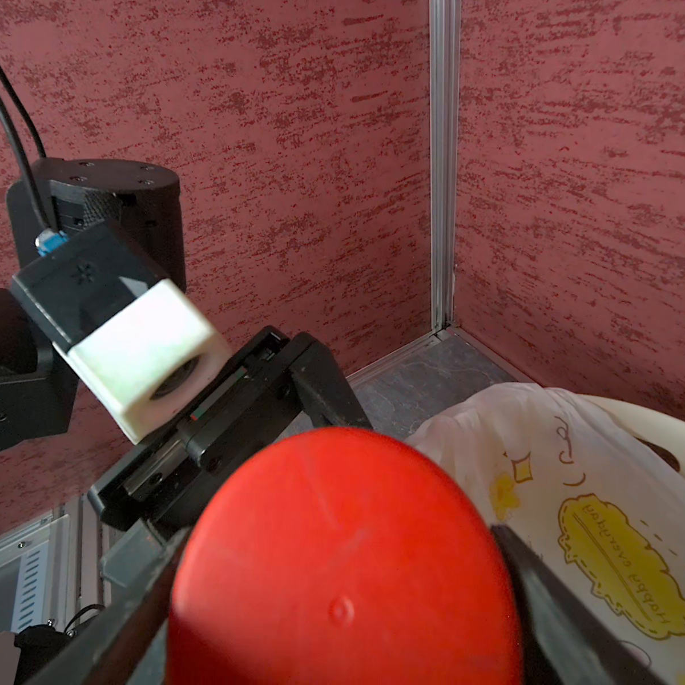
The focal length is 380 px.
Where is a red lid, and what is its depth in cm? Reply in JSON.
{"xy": [343, 579], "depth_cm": 6.8}
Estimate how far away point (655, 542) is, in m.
0.266
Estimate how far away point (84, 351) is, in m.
0.091
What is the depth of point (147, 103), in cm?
45.2
